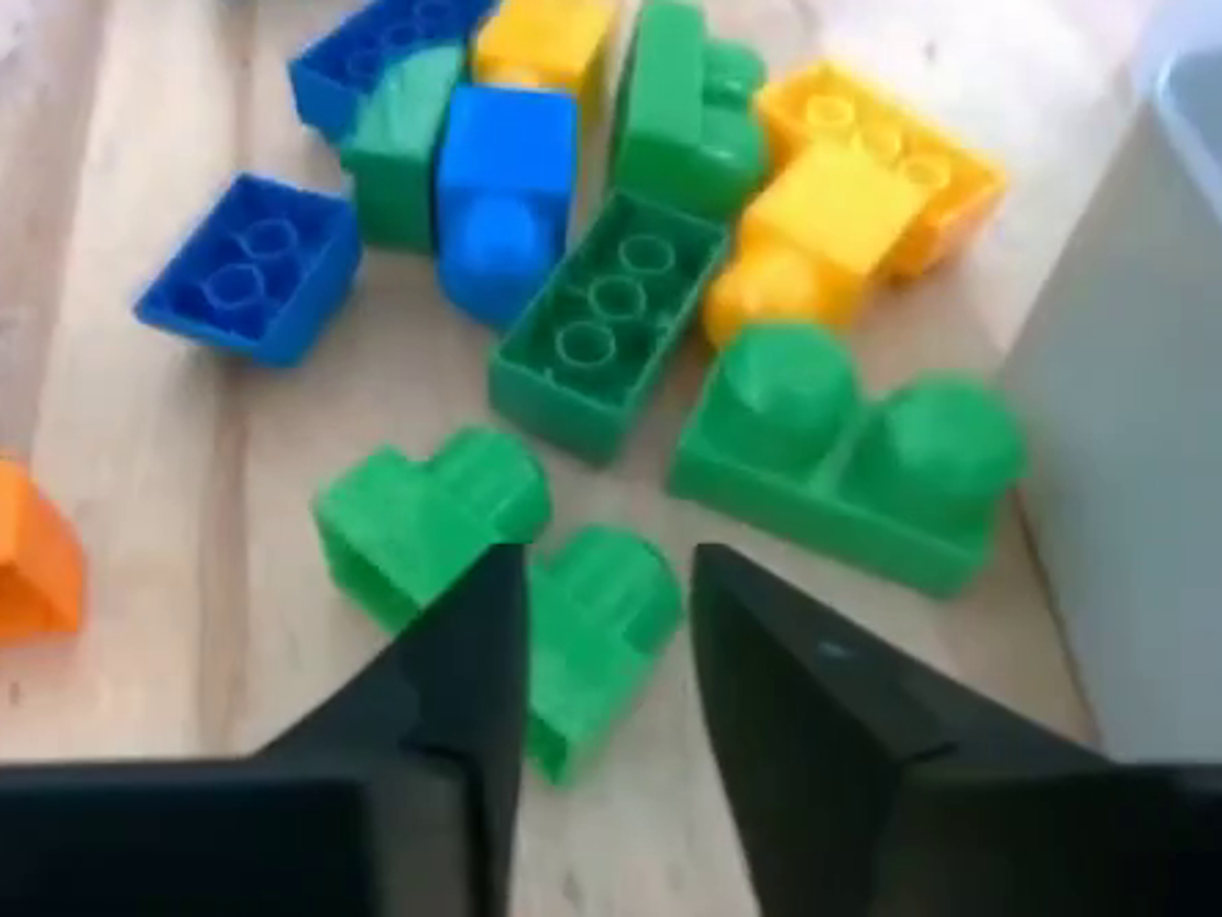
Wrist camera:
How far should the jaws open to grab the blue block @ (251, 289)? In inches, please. Looks like 1.4 inches.
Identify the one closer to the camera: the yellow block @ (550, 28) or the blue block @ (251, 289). Should be the blue block.
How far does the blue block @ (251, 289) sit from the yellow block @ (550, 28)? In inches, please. My estimate is 4.3 inches.
